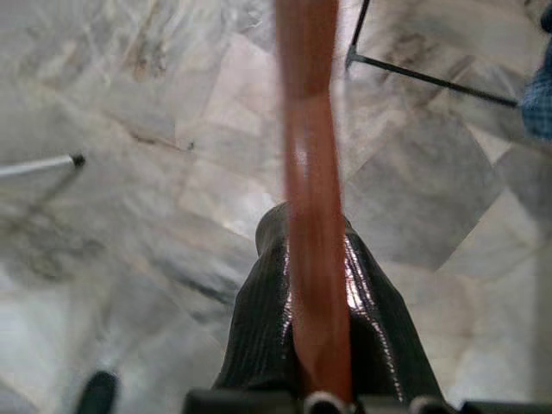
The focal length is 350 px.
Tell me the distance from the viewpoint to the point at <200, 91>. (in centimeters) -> 101.8 centimeters.
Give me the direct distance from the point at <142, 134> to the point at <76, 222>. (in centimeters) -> 28.1 centimeters.
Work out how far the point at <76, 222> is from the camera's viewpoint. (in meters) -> 0.831 meters.
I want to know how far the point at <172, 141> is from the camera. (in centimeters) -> 93.4 centimeters.
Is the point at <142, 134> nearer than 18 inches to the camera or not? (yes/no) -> No.
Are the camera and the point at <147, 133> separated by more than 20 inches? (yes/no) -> Yes.
